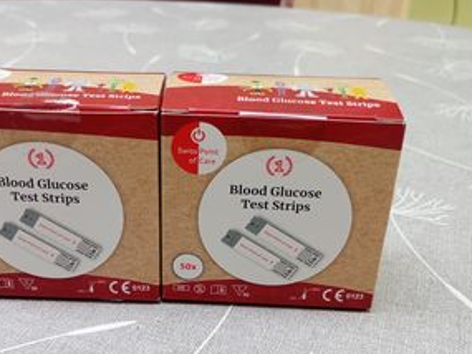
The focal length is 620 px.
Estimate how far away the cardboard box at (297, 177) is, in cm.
20.6
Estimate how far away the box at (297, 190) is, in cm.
20.6
